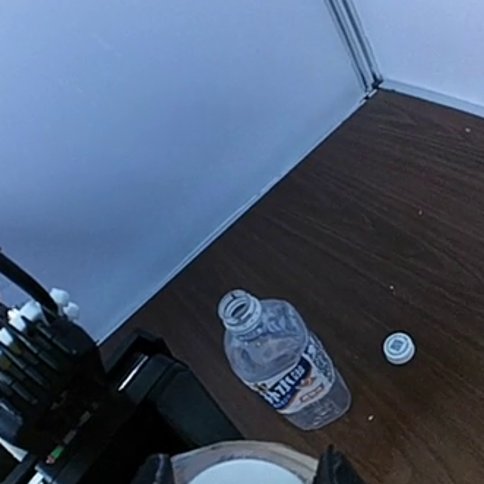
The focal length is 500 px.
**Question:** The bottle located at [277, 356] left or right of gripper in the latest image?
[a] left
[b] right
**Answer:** [b] right

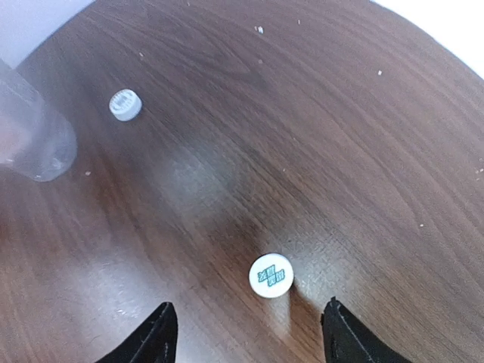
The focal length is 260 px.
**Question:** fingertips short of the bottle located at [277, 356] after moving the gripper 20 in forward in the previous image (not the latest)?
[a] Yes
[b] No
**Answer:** [b] No

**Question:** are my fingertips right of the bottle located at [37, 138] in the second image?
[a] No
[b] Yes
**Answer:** [b] Yes

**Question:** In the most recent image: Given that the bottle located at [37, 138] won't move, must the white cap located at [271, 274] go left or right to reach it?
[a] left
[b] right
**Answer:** [a] left

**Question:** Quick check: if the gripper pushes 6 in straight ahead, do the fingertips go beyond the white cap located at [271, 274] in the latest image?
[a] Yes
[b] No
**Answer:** [a] Yes

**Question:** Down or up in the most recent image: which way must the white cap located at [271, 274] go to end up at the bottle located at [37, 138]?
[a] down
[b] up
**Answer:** [b] up

